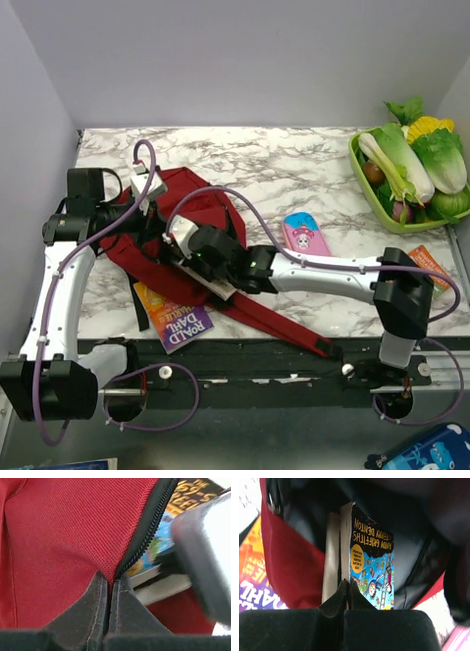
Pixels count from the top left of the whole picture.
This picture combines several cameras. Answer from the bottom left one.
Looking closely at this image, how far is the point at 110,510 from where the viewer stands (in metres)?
0.158

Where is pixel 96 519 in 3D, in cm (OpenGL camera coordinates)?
(-1.0, 2.4, -16.2)

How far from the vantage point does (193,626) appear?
0.297 metres

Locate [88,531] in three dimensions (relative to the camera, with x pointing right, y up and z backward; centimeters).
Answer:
(-1.4, 1.8, -16.2)

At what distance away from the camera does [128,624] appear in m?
0.087

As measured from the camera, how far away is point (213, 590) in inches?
3.79

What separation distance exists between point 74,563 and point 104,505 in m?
0.038

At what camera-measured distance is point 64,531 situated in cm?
18.1

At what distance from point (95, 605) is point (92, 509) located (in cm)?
7.8

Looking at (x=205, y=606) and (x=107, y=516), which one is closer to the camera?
(x=205, y=606)

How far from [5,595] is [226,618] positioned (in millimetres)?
219

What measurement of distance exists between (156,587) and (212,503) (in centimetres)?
20.5

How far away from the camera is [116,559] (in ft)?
0.460

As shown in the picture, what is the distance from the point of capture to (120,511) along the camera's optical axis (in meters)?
0.152

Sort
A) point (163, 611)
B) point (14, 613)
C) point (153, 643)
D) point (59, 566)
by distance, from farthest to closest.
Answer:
point (163, 611) → point (14, 613) → point (59, 566) → point (153, 643)

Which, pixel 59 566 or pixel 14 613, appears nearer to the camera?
pixel 59 566

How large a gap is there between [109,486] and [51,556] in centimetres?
6.4

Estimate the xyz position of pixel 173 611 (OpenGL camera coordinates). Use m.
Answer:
(0.057, -0.046, -0.303)

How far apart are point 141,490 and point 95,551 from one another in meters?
0.038

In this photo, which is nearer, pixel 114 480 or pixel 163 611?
pixel 114 480

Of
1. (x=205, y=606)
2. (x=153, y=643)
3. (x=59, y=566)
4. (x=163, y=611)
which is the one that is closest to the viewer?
(x=153, y=643)

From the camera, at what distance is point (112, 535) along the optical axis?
0.488ft

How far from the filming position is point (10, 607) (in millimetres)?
273
